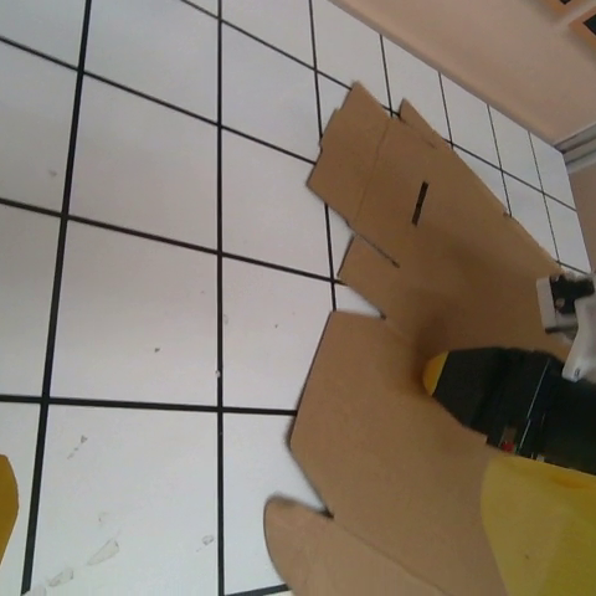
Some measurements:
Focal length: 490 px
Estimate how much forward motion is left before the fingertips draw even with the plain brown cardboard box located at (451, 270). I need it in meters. 0.365 metres
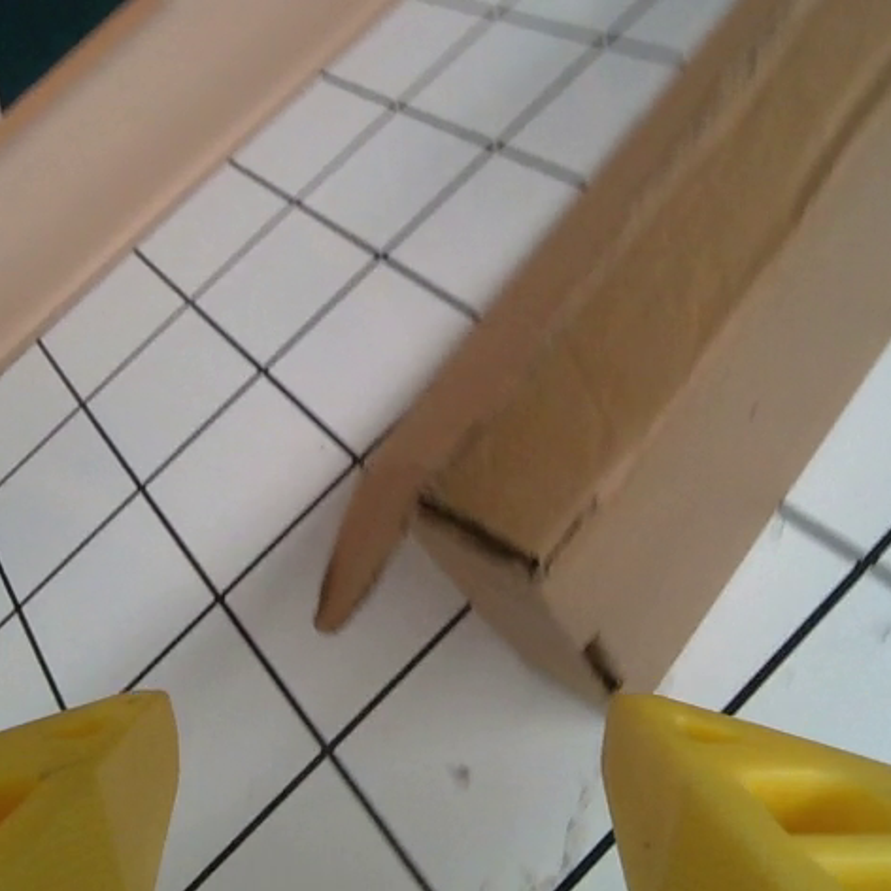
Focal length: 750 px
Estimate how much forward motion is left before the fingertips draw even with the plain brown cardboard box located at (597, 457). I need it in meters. 0.076 metres
